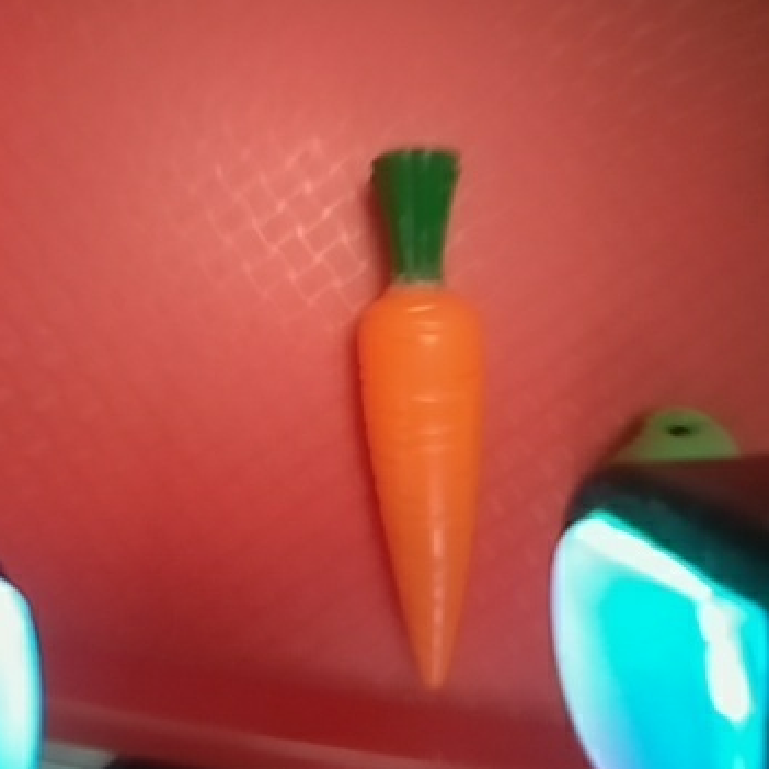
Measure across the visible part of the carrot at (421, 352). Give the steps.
True size ≈ 13.1 cm
Endpoints: (421, 150), (421, 675)
Apparent size = 675 - 150 = 525 px
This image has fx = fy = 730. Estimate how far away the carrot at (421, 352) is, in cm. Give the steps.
Distance = focal length × true size / apparent size = 730 × 13.1 / 525 = 18.2 cm
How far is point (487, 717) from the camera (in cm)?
18.2
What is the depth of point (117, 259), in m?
0.187
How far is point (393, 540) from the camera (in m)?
0.177
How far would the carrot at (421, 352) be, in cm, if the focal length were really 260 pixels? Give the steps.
Distance = focal length × true size / apparent size = 260 × 13.1 / 525 = 6.5 cm
